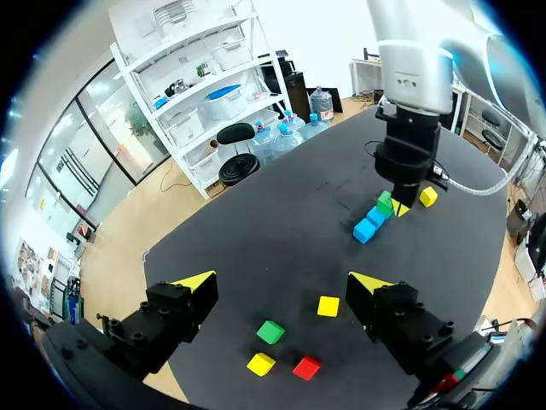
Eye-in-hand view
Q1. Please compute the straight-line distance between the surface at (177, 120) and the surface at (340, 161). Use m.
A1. 1.320 m.

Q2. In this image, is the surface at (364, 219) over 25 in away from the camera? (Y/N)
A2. N.

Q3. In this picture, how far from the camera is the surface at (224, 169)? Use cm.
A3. 125.6 cm.

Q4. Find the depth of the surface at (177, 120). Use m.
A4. 1.121 m.

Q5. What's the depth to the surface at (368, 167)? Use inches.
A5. 16.6 in.

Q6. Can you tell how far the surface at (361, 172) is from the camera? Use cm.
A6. 41.9 cm.

